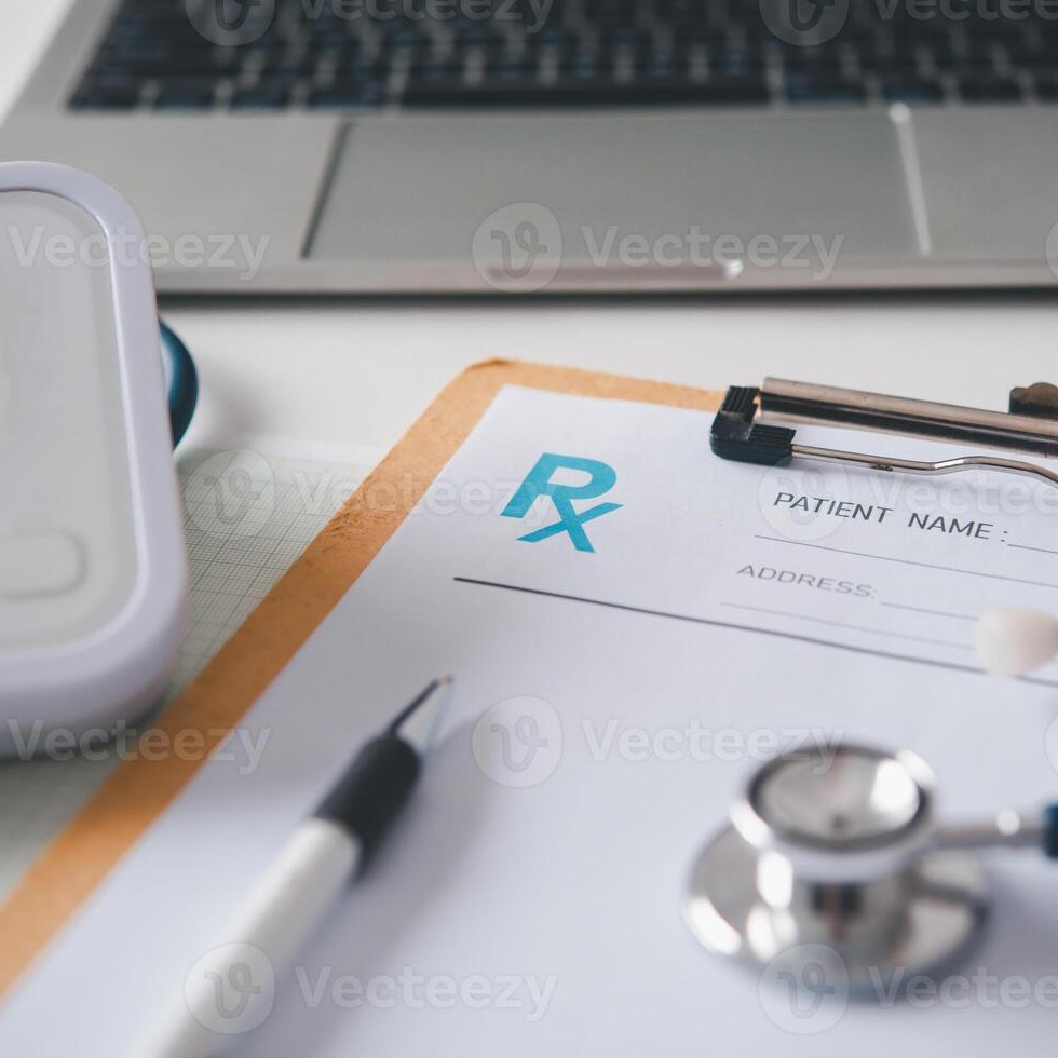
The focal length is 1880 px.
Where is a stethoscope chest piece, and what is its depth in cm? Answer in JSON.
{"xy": [837, 871], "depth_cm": 25.1}
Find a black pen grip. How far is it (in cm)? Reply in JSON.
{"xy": [372, 792], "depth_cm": 27.7}
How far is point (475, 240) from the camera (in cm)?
40.1
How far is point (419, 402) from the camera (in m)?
0.377
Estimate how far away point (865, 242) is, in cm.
39.5
